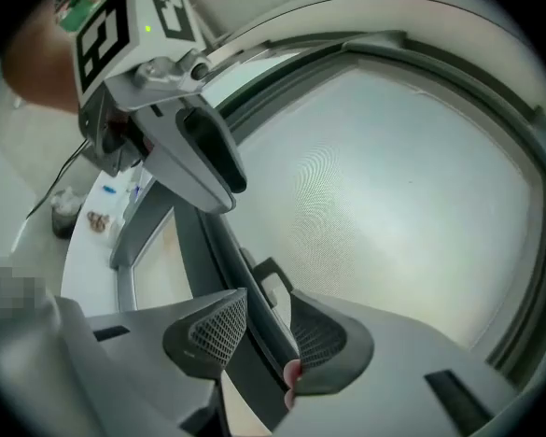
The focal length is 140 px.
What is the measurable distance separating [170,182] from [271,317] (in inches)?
7.77

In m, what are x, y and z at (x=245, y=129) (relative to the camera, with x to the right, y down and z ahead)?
(-0.084, -0.285, 0.402)

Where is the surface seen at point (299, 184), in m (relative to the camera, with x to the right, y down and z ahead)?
(0.055, -0.071, 0.289)

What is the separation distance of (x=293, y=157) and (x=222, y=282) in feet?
0.993

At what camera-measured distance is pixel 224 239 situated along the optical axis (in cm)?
23.3

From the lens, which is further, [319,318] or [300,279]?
[300,279]

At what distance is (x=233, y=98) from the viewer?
1.149 feet

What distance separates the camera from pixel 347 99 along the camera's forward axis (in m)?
0.316

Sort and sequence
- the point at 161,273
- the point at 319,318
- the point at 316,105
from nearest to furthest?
1. the point at 319,318
2. the point at 316,105
3. the point at 161,273

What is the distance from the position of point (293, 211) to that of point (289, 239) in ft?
0.183

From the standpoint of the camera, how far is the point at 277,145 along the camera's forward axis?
35.5 cm

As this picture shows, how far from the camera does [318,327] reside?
0.064 meters

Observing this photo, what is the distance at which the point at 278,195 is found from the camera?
0.300m

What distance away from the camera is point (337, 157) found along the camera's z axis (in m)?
0.274

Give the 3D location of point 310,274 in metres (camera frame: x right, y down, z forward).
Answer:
(0.063, 0.093, 0.224)

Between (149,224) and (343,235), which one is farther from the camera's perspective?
(149,224)

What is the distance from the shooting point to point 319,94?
1.206 ft

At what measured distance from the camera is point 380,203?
0.213 m

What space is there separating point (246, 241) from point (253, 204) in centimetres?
8.5

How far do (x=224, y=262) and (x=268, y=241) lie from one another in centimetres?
9.4

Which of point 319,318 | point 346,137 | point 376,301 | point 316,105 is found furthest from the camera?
point 316,105

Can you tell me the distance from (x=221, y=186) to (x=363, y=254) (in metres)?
0.225

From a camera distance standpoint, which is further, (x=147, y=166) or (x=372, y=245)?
(x=372, y=245)
